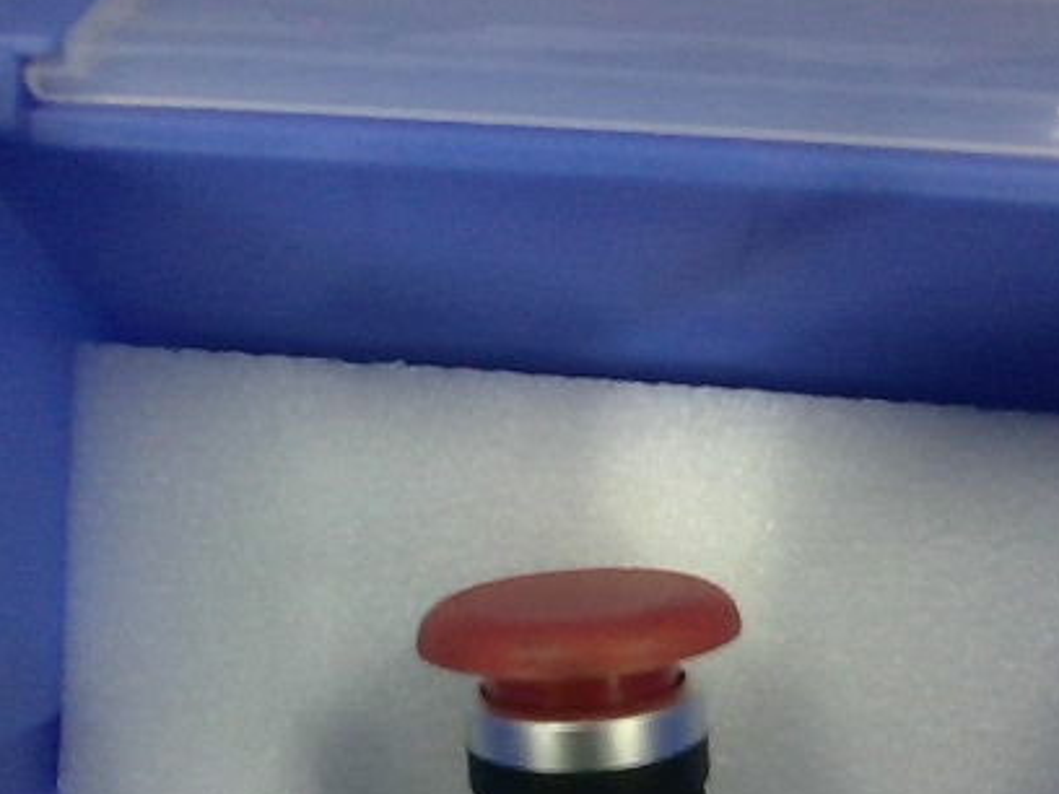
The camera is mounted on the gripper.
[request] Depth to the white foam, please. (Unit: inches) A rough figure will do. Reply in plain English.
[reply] Seen from the camera, the white foam lies at a depth of 7 inches.
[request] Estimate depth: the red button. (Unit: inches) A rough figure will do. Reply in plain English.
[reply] The distance from the camera to the red button is 5 inches.
